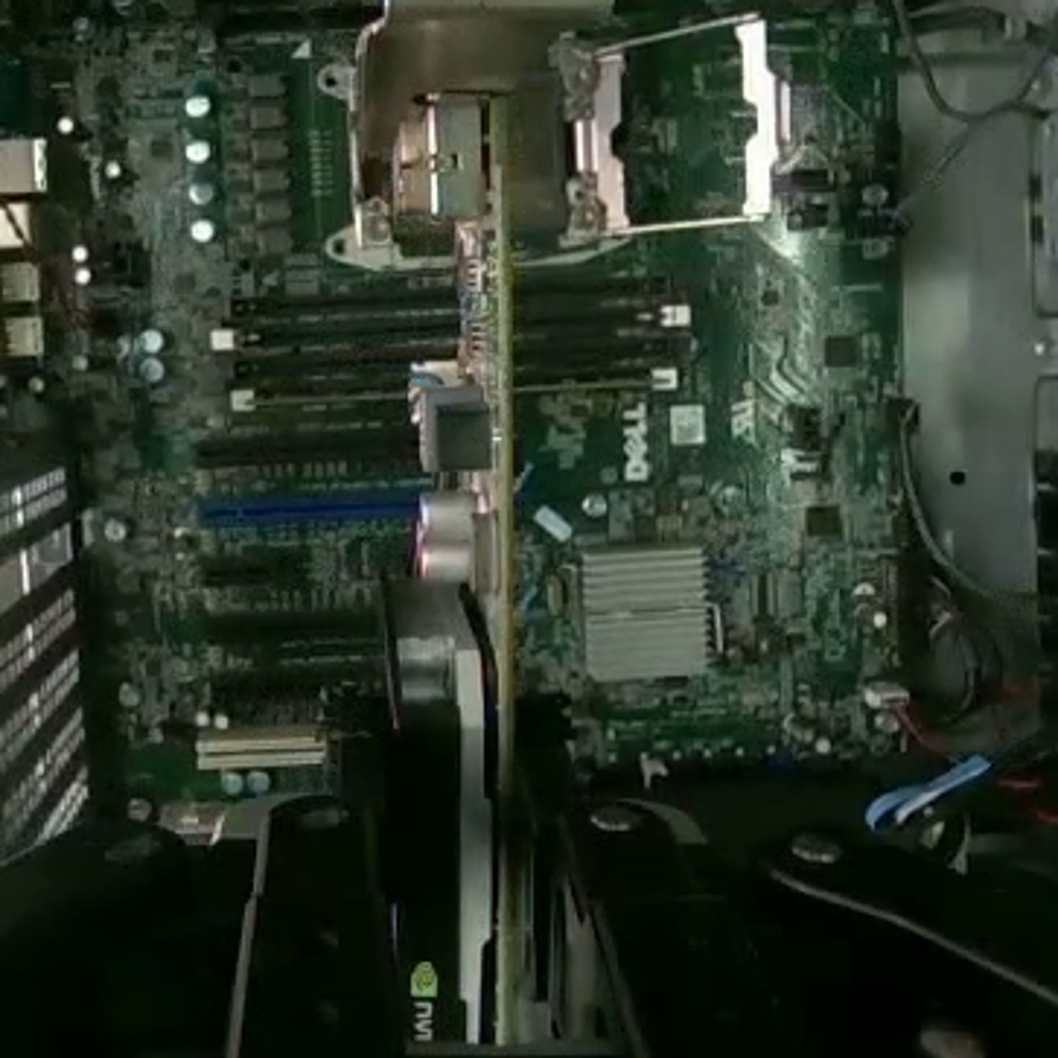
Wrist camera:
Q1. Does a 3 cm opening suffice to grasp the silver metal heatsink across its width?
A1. no

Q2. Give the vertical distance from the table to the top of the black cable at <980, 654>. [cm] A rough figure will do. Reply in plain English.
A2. Its top is 2 cm up.

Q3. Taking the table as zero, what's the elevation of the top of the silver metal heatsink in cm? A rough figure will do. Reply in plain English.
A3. Its top is 2 cm up.

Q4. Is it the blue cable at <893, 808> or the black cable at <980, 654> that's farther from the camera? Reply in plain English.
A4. The black cable is deeper.

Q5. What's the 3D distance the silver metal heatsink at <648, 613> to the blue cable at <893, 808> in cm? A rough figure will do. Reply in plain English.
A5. I'd say 10 cm.

